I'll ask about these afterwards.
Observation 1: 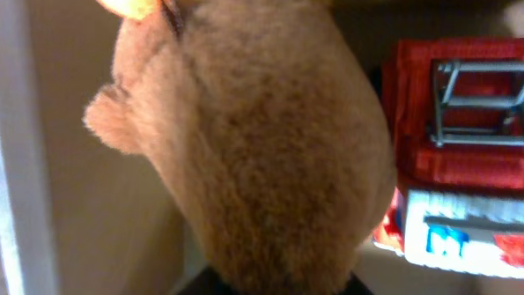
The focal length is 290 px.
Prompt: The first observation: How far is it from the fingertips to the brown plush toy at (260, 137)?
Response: 43 mm.

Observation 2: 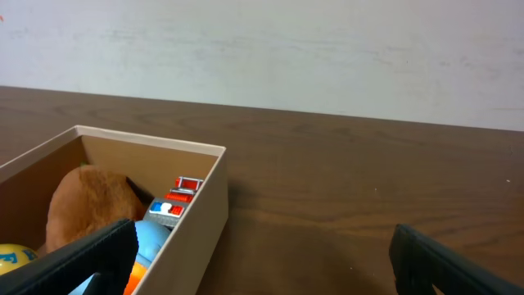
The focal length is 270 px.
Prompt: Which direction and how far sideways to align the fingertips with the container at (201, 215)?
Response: 50 mm to the left.

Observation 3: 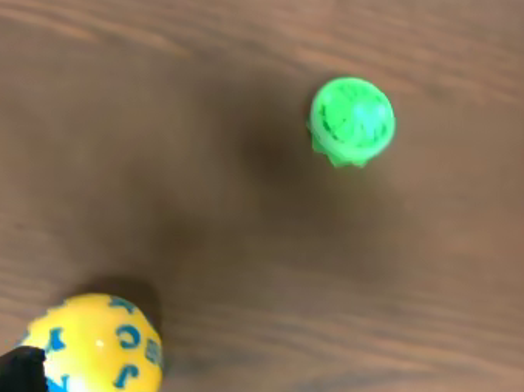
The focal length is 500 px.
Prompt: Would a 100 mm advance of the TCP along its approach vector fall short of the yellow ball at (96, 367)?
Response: No.

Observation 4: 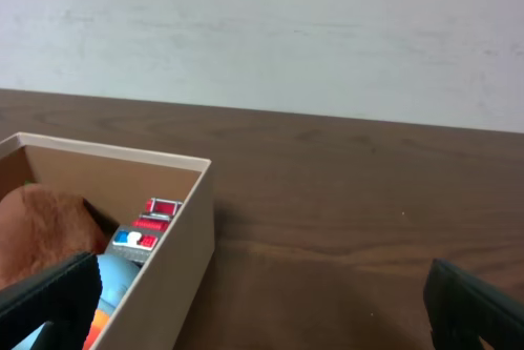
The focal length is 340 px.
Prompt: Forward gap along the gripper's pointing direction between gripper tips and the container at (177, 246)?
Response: 104 mm.

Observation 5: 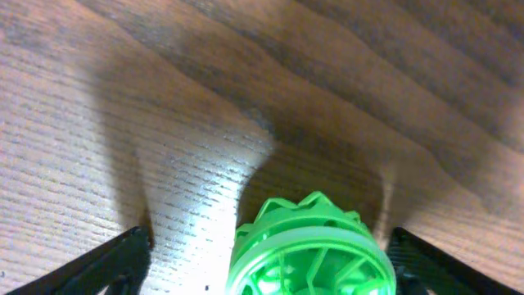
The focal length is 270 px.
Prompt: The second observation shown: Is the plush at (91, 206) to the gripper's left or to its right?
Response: Left.

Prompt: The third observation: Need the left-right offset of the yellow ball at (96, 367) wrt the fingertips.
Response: 74 mm to the left.

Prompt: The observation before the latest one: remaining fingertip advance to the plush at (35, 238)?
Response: 112 mm.

